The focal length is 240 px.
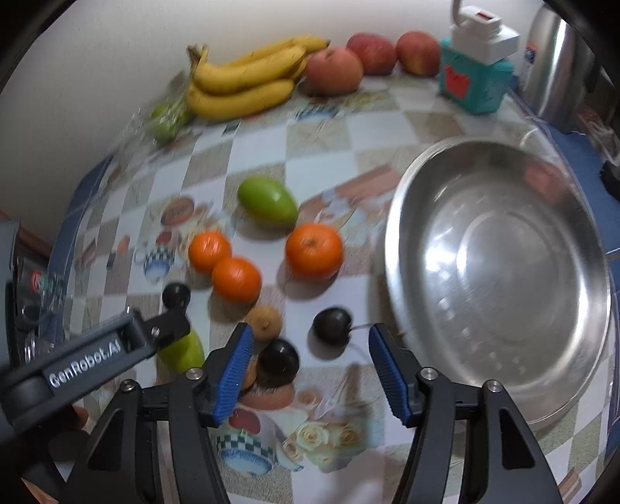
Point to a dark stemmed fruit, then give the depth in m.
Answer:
(331, 325), 0.140 m

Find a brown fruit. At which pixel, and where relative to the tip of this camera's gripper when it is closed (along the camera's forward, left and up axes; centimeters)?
(264, 321), offset (1.7, 2.9, 0.1)

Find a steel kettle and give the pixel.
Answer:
[554, 69]

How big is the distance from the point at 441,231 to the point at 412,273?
0.163 ft

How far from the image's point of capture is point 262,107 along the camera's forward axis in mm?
250

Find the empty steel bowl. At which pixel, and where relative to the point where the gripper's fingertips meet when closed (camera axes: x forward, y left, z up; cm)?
(507, 271), offset (0.8, -15.3, 3.3)

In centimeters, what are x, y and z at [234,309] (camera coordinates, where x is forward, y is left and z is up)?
(17.8, 5.8, -3.4)

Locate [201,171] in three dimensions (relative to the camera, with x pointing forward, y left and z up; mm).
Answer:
(242, 125, 111)

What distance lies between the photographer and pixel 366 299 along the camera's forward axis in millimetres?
158

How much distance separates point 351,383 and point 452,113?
29.8 cm

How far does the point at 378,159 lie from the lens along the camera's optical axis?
0.194 meters

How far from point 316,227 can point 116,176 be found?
1.470 ft

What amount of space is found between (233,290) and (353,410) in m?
0.113

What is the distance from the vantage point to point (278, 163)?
0.711ft

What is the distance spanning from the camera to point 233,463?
0.432ft

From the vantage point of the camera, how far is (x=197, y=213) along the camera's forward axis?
223 millimetres

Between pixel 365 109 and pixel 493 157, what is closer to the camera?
pixel 493 157

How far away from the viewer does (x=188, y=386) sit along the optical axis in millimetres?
64

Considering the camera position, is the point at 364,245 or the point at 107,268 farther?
the point at 107,268

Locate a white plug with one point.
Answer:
(486, 42)

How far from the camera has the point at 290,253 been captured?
0.151 metres

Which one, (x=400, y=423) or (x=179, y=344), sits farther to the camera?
(x=179, y=344)
